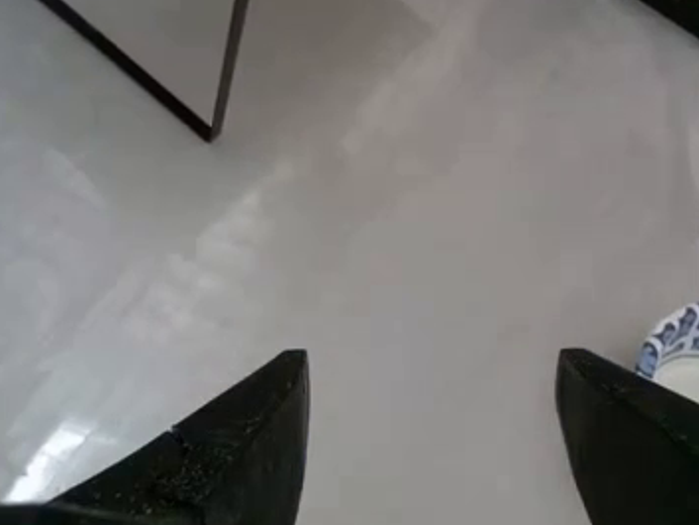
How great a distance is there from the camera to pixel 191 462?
0.221ft

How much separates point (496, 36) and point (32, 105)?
0.39m

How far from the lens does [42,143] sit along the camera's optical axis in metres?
0.40

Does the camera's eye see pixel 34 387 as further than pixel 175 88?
No

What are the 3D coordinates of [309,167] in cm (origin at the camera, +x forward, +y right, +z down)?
(45.4, -2.7, -6.7)

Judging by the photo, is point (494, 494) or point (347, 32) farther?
point (347, 32)

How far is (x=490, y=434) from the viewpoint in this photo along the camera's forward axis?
0.40 meters

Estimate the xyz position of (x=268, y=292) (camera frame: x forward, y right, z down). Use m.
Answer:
(0.402, -0.050, 0.019)

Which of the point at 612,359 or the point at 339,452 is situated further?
the point at 612,359

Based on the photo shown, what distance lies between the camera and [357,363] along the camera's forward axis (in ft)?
1.30

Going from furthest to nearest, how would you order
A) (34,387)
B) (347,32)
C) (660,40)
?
(660,40)
(347,32)
(34,387)

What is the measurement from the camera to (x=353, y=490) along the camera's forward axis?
363mm

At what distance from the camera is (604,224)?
51.8 centimetres

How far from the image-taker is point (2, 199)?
14.89 inches

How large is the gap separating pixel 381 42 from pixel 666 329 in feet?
1.04

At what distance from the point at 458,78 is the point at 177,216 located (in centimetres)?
27.1

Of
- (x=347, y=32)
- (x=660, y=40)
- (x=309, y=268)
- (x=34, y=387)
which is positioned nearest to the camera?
(x=34, y=387)

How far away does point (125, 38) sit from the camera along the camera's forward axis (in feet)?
1.48

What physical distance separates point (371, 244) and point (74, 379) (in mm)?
201

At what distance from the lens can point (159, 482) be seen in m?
0.06

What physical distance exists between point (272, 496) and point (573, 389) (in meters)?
0.05

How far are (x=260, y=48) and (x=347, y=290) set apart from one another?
204 millimetres

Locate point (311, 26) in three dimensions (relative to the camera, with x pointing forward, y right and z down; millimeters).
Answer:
(516, -30, -188)
